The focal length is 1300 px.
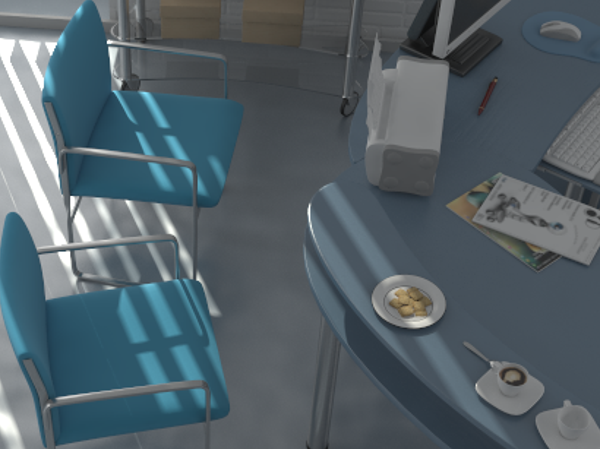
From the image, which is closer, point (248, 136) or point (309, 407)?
point (309, 407)

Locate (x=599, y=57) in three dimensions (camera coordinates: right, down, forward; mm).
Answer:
(835, -463, 3768)

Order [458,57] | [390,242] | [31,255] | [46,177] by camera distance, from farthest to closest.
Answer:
[46,177] > [458,57] > [31,255] > [390,242]

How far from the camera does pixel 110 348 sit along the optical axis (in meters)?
3.35

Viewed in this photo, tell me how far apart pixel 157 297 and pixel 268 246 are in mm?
813

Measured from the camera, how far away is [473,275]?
123 inches

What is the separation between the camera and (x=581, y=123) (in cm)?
363

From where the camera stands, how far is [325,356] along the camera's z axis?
335 cm

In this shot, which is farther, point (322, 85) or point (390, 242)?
point (322, 85)

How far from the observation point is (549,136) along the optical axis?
3.51m

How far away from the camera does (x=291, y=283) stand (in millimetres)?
4125

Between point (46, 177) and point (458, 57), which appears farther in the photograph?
point (46, 177)

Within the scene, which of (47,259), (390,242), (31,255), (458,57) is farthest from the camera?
(47,259)

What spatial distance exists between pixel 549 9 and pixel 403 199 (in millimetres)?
978

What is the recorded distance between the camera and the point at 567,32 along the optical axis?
12.5ft

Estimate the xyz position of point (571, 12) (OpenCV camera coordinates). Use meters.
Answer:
(0.79, -0.62, 3.94)

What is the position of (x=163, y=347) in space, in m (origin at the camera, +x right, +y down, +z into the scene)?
(-0.36, 0.32, 3.36)

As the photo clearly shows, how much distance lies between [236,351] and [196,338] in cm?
52

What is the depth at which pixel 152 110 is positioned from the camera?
407 cm

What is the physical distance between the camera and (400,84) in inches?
134

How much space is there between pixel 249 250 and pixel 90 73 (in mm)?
772

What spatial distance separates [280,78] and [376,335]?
2.07 m

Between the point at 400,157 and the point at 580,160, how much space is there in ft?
1.89
